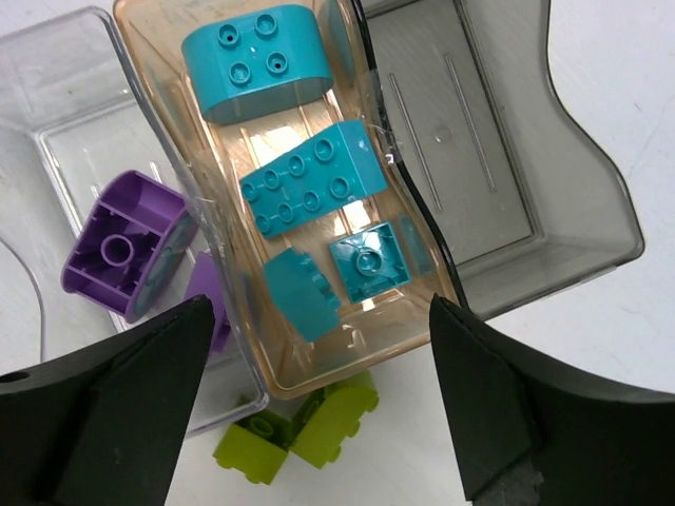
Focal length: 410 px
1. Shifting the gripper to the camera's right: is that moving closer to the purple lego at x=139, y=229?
no
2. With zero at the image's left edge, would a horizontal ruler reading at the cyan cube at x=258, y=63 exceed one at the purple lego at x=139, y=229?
yes
